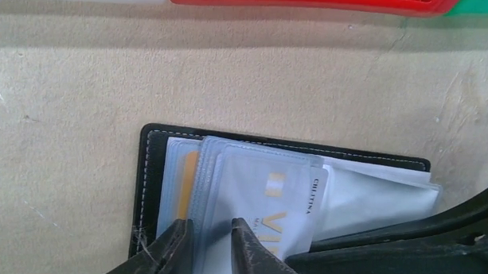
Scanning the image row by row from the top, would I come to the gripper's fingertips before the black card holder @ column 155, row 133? No.
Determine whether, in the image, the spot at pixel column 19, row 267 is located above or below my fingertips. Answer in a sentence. The spot at pixel column 19, row 267 appears below the fingertips in the image.
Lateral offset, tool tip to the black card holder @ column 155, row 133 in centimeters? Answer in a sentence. The side offset from the fingertips to the black card holder works out to 2.4 cm to the left.
